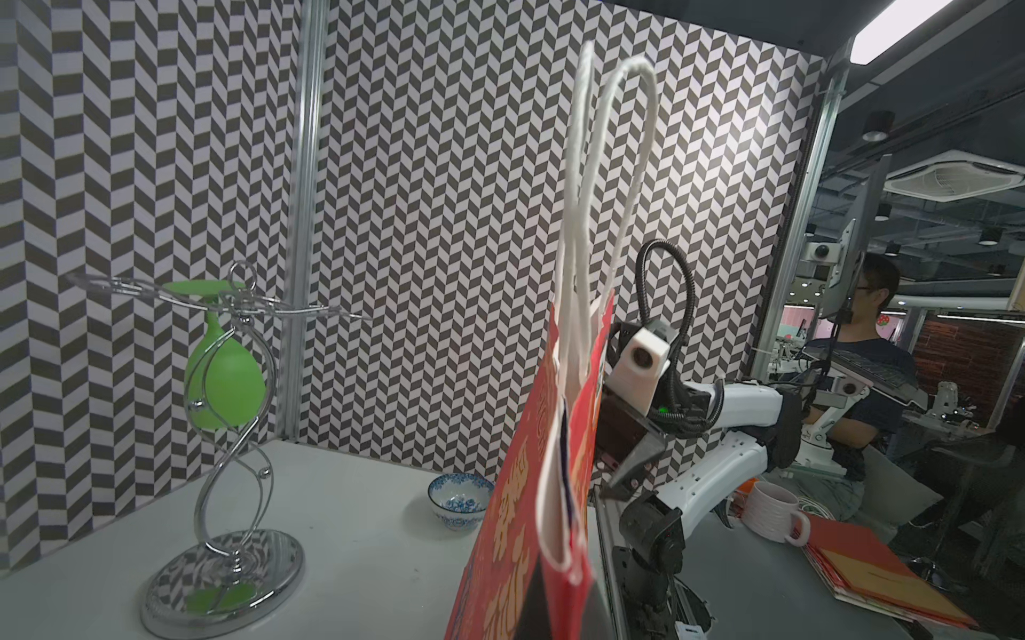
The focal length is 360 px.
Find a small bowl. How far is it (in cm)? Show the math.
Position in the image: (457, 492)
Edges: (460, 473), (460, 530)
Apparent size = 530 - 473 = 57 px
Physical size ~ 9.8 cm
Depth = focal length * physical size / apparent size = 360 * 9.8 / 57 = 61.9 cm
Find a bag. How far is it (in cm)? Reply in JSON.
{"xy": [528, 594], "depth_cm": 7.0}
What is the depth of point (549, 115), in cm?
73.0
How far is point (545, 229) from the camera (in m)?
0.765
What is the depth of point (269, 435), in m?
0.780
